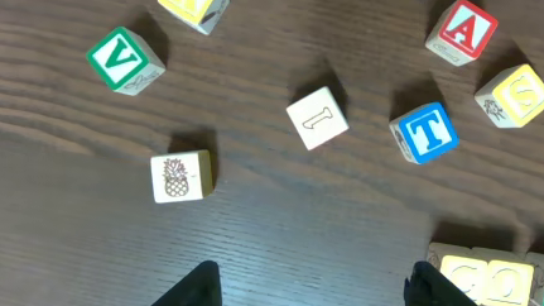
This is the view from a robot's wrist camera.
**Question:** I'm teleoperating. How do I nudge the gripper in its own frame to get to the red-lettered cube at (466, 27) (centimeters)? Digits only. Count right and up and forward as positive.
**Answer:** [9.8, 2.3, 19.1]

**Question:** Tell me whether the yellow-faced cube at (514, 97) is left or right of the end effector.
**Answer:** right

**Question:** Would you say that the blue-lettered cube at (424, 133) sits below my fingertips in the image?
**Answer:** Nope

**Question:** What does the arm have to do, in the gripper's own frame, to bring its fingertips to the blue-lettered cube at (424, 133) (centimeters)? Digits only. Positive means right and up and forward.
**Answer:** [7.2, -3.7, 16.3]

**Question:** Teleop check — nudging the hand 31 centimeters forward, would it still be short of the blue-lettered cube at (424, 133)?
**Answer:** Nope

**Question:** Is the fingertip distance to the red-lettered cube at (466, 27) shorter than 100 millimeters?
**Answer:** Nope

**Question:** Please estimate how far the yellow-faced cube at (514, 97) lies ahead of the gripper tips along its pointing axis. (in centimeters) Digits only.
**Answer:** 17.2

